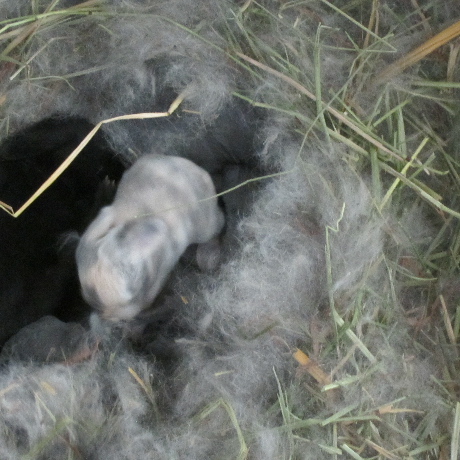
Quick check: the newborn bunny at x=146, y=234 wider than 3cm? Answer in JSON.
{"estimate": true}
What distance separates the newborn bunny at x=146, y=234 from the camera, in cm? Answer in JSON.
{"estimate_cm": 47.0}
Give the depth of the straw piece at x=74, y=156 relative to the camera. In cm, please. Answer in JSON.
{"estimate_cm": 49.1}
